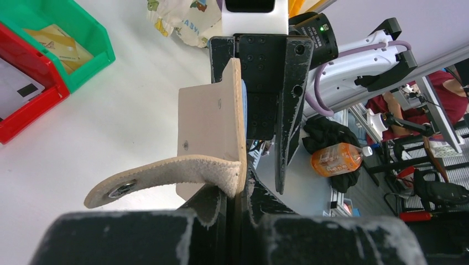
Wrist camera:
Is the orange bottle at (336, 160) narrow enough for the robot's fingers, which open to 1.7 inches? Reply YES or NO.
NO

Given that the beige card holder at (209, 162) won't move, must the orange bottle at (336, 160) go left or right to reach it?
left

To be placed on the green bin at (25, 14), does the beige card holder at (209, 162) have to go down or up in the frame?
up

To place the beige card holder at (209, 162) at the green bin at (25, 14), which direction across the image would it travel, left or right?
left

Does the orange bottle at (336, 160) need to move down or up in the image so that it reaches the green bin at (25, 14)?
up

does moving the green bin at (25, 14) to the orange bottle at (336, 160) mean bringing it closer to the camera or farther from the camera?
farther

